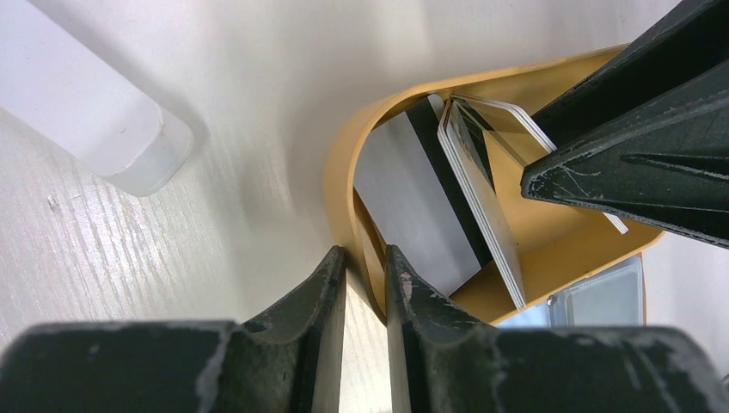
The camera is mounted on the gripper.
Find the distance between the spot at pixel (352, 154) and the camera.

116 millimeters.

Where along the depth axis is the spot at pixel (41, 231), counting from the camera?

127 millimeters.

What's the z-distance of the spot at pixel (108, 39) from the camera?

127 millimeters.

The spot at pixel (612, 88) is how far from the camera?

143 millimeters.

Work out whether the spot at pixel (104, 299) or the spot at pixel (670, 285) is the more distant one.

The spot at pixel (670, 285).

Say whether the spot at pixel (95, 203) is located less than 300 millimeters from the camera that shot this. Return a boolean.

True

